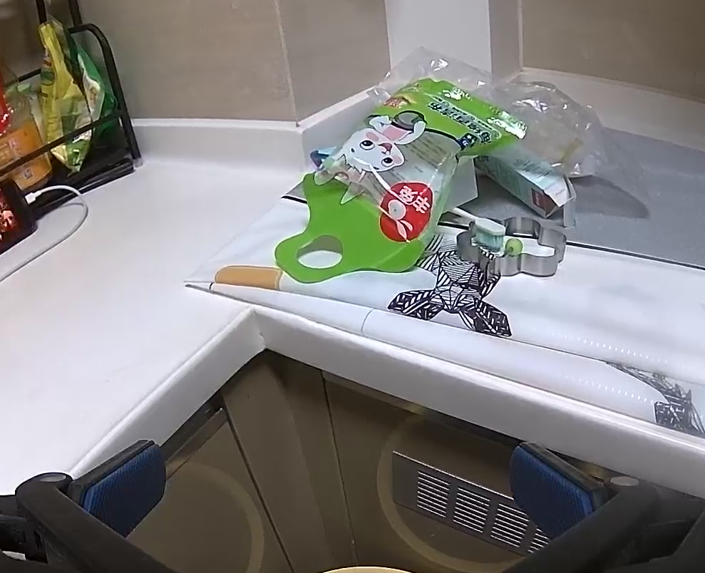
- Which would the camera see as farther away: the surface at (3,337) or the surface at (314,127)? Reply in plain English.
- Farther: the surface at (314,127)
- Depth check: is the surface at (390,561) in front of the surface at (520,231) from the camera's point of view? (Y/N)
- N.
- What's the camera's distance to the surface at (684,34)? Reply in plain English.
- About 59.6 centimeters from the camera.
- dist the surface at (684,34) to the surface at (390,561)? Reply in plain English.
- They're about 82.8 centimeters apart.
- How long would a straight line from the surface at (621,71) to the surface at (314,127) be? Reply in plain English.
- Approximately 48.0 centimeters.
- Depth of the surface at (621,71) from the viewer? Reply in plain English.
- Roughly 68.4 centimeters from the viewpoint.
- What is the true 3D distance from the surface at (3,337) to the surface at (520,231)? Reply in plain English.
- Roughly 47.5 centimeters.
